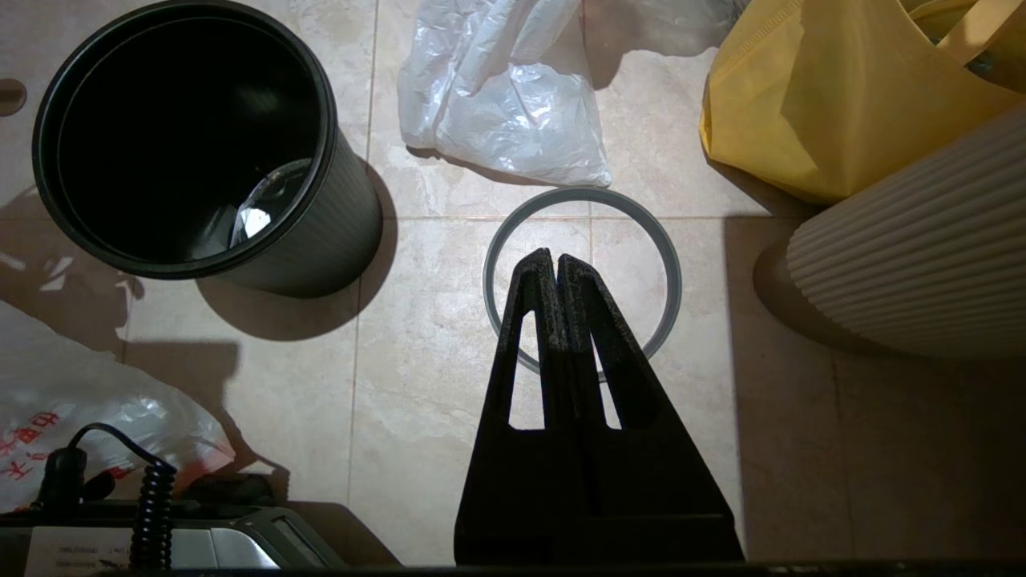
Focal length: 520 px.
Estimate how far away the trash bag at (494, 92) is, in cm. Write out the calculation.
Real size ~ 25.1 cm
Edge pixels: (398, 92), (593, 92)
Size in pixels = 593 - 398 = 195 px
Distance from the camera = focal length * real size / size in pixels = 520 * 25.1 / 195 = 66.9 cm
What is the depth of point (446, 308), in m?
0.668
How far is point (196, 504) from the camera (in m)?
0.438
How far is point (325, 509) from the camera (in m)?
0.634
